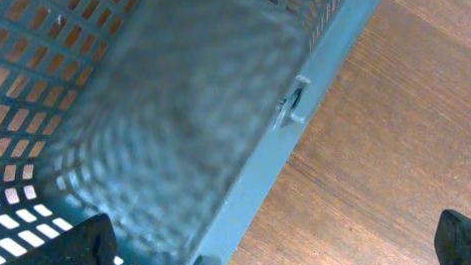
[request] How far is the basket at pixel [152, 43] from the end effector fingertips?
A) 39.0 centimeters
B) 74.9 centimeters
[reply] A) 39.0 centimeters
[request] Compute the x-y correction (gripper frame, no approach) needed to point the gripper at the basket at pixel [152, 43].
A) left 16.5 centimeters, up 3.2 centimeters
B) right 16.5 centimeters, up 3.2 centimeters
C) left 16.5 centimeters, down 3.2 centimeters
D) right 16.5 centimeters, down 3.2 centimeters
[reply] C) left 16.5 centimeters, down 3.2 centimeters
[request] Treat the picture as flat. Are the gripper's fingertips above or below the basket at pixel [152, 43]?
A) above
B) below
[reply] B) below
